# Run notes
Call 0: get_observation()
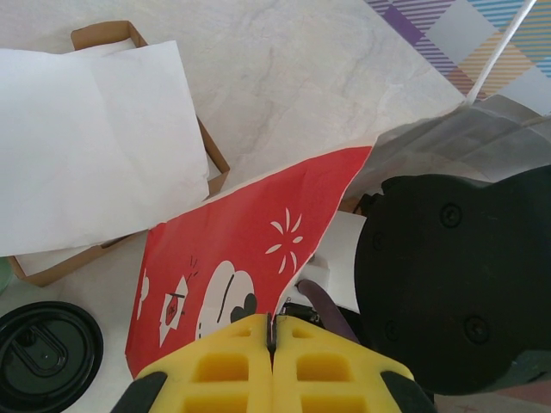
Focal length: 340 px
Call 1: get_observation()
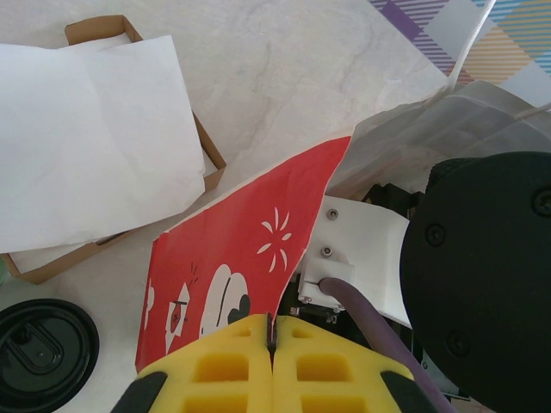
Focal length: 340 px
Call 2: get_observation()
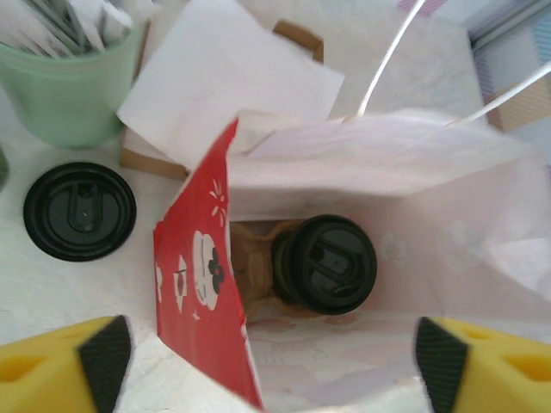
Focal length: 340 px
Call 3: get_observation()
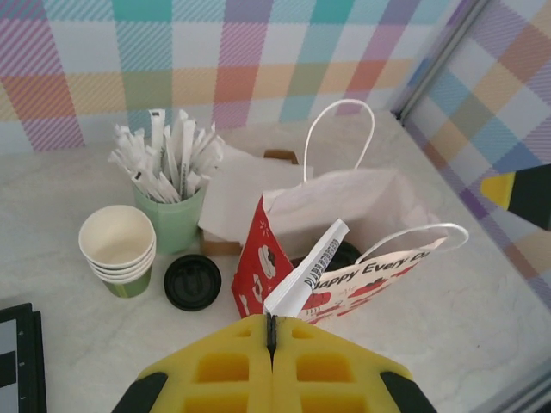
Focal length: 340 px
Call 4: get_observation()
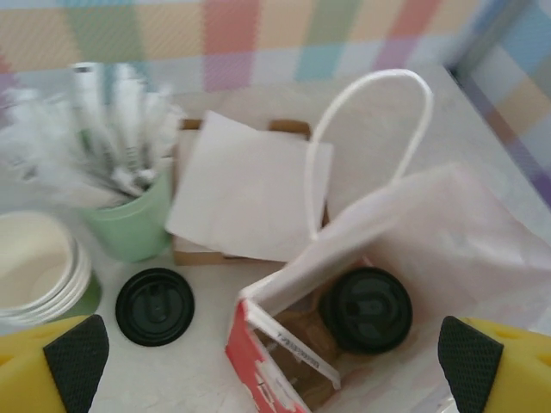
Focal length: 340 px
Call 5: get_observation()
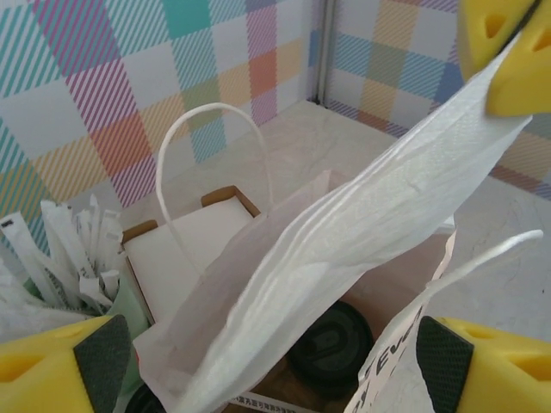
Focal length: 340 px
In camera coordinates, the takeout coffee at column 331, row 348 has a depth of 33 centimeters.
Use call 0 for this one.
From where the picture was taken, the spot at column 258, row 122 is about 45 centimeters away.
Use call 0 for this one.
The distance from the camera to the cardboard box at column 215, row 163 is 35 centimeters.
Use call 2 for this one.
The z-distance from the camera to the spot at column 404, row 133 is 20 centimeters.
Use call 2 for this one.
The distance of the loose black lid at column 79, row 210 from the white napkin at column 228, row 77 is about 21 centimeters.
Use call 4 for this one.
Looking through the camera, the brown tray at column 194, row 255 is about 42 centimeters away.
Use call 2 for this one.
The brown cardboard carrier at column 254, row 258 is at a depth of 35 centimeters.
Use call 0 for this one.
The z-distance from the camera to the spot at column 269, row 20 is 52 centimeters.
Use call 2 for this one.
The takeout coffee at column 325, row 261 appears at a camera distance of 29 centimeters.
